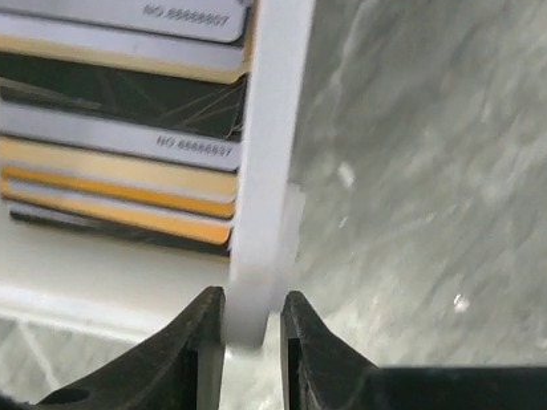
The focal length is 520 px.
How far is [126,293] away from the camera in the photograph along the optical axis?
0.174m

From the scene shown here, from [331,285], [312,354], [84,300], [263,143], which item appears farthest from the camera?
[331,285]

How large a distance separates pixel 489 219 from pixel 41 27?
168 millimetres

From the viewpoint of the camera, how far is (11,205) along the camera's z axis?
0.198 meters

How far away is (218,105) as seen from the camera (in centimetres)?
18.0

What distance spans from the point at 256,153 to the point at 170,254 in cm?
9.1

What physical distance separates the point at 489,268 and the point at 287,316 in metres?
0.105

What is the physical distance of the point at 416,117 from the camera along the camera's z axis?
0.180 meters

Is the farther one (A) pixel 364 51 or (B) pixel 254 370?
(B) pixel 254 370

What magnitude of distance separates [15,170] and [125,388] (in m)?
0.143

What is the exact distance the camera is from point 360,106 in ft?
0.595

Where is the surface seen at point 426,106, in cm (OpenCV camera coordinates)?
(5.2, -3.3, 17.8)

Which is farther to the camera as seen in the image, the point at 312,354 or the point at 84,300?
the point at 84,300

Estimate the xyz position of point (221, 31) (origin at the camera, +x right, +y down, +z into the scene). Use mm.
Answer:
(-17, -56, 171)

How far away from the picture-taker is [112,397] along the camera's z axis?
0.239 ft

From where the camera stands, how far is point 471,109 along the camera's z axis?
0.176 metres

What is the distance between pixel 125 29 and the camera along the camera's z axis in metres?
0.176

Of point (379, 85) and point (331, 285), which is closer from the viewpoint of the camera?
point (379, 85)

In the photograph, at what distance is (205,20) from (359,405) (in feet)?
0.518

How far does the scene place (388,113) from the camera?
0.592ft

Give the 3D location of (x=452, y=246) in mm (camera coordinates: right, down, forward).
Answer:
(65, 15, 191)

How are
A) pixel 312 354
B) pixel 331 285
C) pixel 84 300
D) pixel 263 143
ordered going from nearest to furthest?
pixel 312 354, pixel 263 143, pixel 84 300, pixel 331 285

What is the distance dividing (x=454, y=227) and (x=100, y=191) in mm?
130
